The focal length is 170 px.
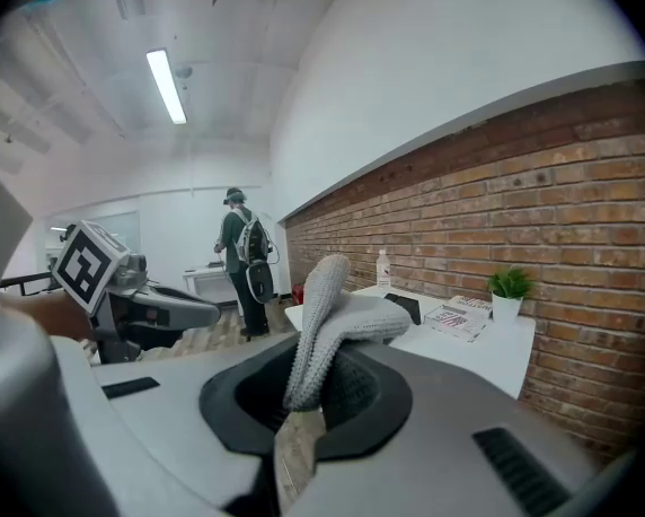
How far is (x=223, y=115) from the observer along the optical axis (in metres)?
2.011

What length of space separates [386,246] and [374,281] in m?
0.252

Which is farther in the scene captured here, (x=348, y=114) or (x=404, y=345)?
(x=348, y=114)

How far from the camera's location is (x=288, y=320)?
2.252m

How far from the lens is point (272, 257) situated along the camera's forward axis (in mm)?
3039

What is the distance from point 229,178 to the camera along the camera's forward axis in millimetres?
2646

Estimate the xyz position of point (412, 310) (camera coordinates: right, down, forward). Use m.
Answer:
(0.276, 0.163, 0.489)

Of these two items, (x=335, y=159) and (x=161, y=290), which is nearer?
(x=161, y=290)

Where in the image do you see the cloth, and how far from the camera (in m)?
(337,323), 0.087 m

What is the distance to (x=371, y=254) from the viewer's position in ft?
3.587

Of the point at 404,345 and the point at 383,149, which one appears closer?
the point at 404,345

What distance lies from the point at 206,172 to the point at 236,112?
1.163 meters

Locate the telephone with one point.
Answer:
(412, 308)

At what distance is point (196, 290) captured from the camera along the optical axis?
2.499m

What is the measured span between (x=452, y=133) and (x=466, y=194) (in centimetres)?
26.0

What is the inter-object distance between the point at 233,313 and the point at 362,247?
2.403 meters

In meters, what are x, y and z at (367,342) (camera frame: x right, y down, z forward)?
(0.024, 0.045, 0.086)

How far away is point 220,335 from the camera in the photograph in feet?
6.054

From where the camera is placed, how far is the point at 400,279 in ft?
2.946
